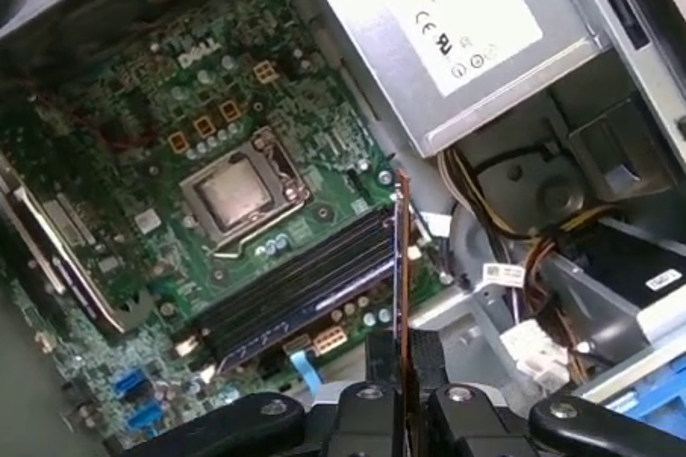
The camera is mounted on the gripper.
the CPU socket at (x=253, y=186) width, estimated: 6.6 cm
